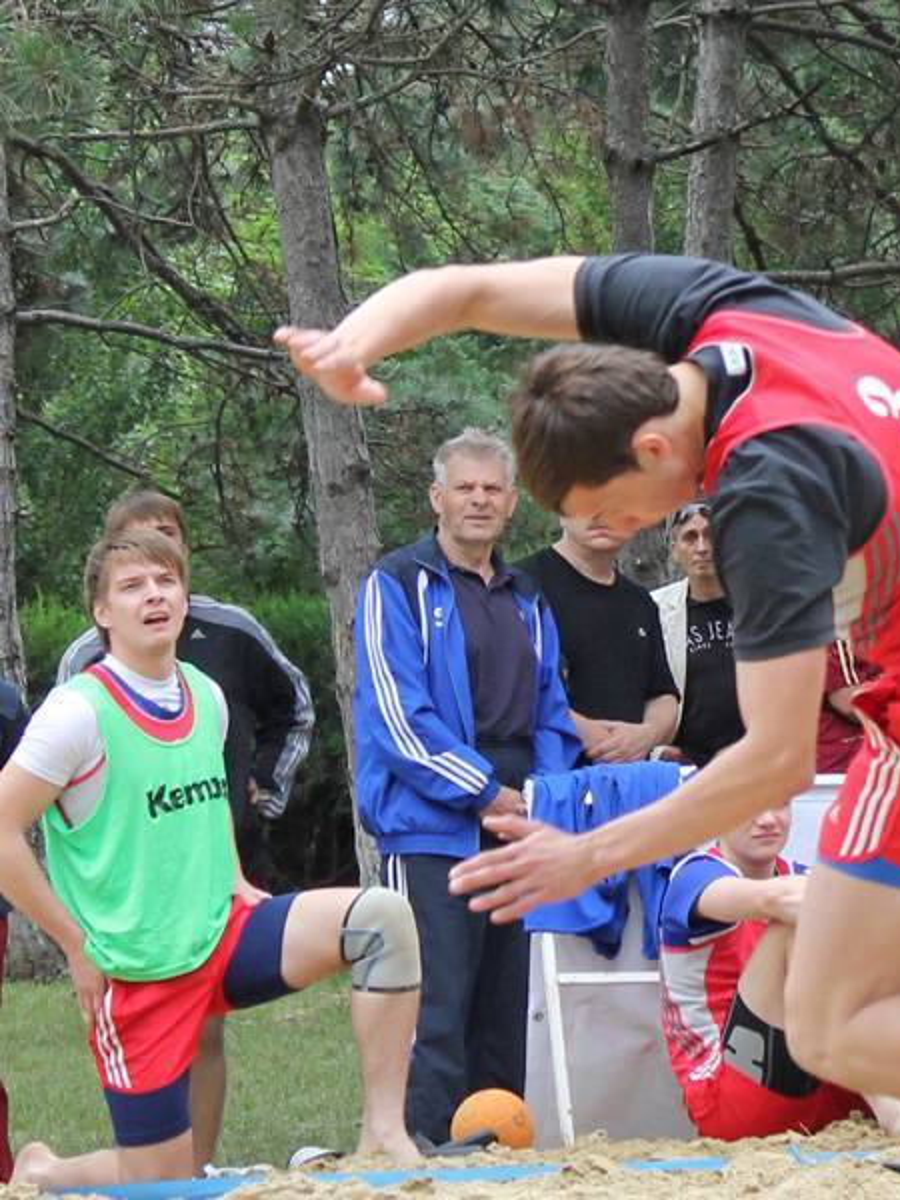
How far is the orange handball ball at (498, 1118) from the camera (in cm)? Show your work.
Endpoints: (450, 1123), (535, 1124)
Actual size: about 23.3 cm
Size in the image = sqrt((535 - 450)^2 + (1124 - 1123)^2) = 85 px
Focal length: about 4420 px
Depth = focal length * actual size / size in the image = 4420 * 23.3 / 85 = 1211.6 cm
